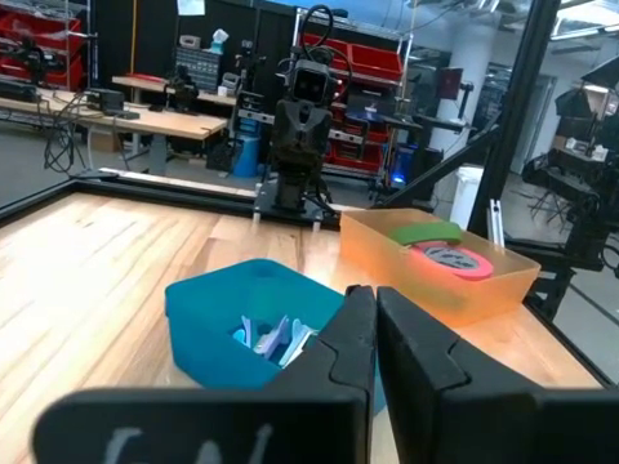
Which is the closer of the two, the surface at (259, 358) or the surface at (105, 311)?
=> The surface at (259, 358).
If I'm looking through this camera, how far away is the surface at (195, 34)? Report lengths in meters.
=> 4.15 meters.
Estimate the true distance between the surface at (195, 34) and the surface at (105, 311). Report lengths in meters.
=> 4.32 meters.
